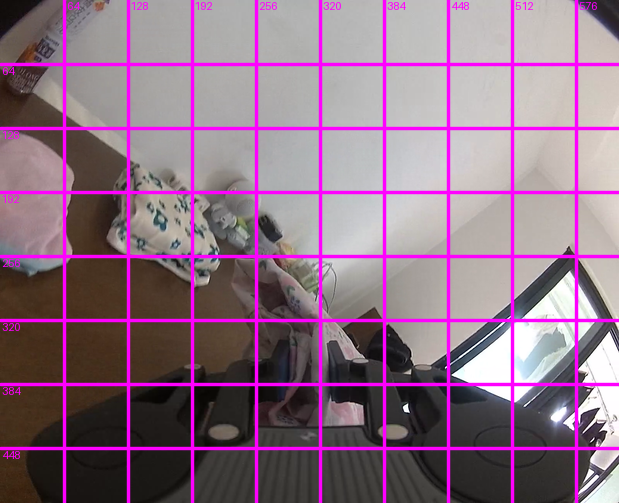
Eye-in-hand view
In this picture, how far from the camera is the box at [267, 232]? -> around 29.4 inches
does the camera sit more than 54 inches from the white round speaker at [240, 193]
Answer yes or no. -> no
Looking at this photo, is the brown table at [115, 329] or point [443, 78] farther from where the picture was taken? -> point [443, 78]
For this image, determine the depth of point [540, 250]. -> around 56.7 inches
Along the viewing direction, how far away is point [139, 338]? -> around 9.6 inches
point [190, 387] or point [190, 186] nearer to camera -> point [190, 387]
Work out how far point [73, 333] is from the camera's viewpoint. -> around 6.7 inches
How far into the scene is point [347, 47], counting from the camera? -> around 17.3 inches
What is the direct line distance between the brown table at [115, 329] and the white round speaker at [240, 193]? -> around 17.3 inches
